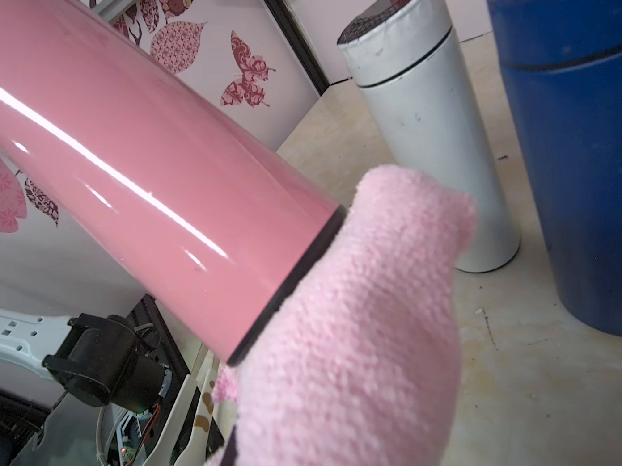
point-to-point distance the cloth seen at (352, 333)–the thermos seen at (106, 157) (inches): 2.8
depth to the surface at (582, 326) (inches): 9.2
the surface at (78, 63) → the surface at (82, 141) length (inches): 0.9
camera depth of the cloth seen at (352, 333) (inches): 2.1
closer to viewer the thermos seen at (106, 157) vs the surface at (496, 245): thermos seen at (106, 157)
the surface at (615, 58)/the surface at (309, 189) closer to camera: surface at (309, 189)
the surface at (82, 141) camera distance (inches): 2.9
